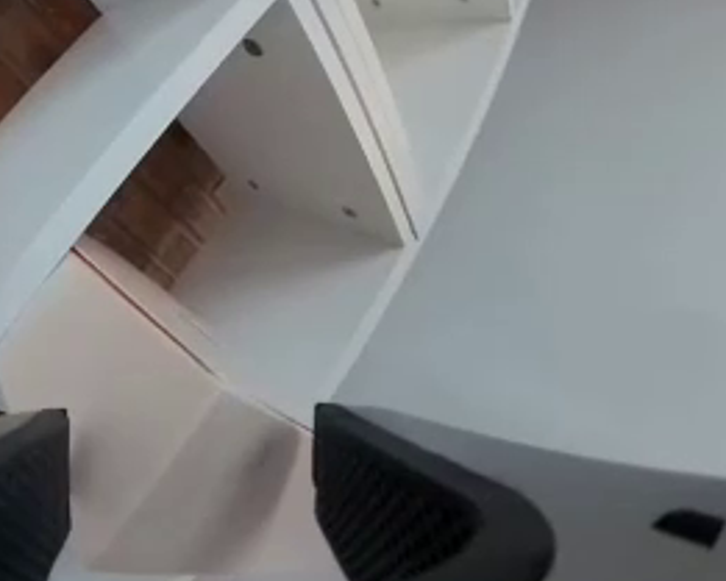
Find out if the spot at <235, 237> is farther than 30cm from the camera
Return a boolean.
=> true
I'm trying to tell which is farther from the camera, the spot at <337, 104> or the spot at <79, 151>.
=> the spot at <337, 104>
How far is the spot at <235, 237> located from the spot at <282, 368>?
=> 17cm
depth of the spot at <493, 359>
=> 69cm
What's the range from the camera to the spot at <382, 162>?
=> 31cm
